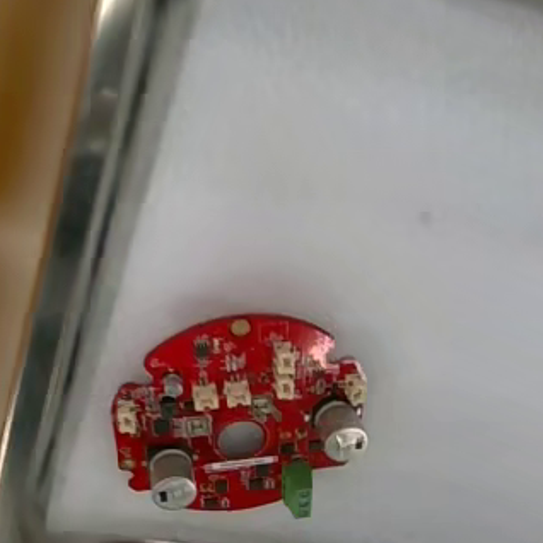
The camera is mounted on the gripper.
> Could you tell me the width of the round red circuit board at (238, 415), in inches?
My estimate is 3.4 in.
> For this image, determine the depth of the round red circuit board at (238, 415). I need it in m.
That's 0.241 m.
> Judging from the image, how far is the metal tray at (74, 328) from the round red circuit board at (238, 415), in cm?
They're about 6.7 cm apart.
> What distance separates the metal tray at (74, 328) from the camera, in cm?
Looks like 22.5 cm.
